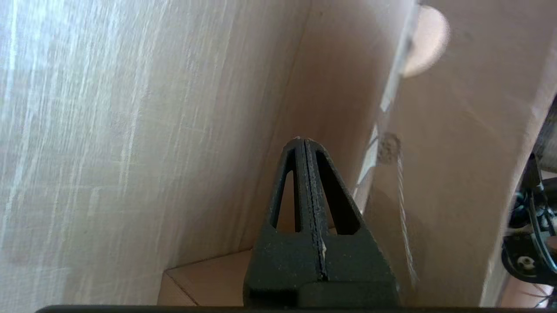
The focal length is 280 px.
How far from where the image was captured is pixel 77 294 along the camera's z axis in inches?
5.81

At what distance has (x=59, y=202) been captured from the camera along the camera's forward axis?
0.135 m

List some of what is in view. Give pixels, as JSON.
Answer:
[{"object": "cardboard", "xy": [457, 152]}]
